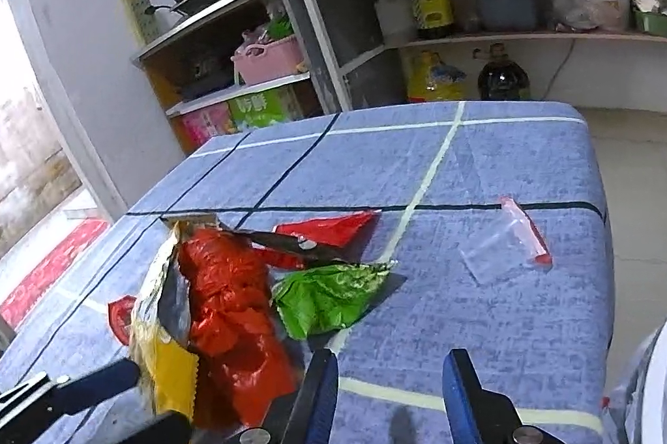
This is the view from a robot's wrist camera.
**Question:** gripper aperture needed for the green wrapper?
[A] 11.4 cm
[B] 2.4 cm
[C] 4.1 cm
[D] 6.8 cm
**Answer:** C

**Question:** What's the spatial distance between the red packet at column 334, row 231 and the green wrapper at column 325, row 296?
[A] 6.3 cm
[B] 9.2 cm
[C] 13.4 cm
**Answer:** A

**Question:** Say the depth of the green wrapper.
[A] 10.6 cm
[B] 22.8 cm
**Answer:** B

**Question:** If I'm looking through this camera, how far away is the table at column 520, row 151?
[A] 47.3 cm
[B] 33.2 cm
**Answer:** B

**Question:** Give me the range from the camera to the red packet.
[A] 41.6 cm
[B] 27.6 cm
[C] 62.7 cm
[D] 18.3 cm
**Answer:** B

